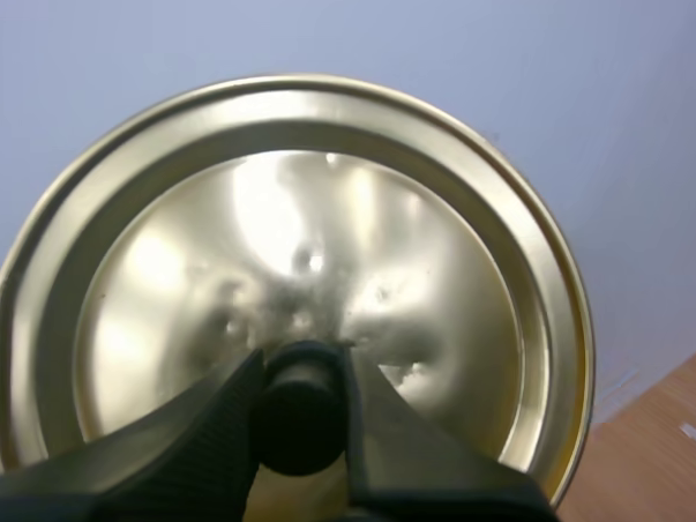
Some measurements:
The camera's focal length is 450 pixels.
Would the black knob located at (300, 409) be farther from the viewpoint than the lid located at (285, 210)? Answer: no
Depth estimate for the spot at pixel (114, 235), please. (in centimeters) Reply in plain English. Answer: The z-distance from the camera to the spot at pixel (114, 235) is 15.6cm.
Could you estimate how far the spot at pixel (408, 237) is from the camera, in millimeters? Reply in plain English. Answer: Measured from the camera, the spot at pixel (408, 237) is 161mm away.
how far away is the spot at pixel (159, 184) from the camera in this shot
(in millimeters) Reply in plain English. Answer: The spot at pixel (159, 184) appears at a camera distance of 155mm.
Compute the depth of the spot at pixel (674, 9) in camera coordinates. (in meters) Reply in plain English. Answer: In camera coordinates, the spot at pixel (674, 9) has a depth of 0.373m.
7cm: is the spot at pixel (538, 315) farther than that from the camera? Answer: yes
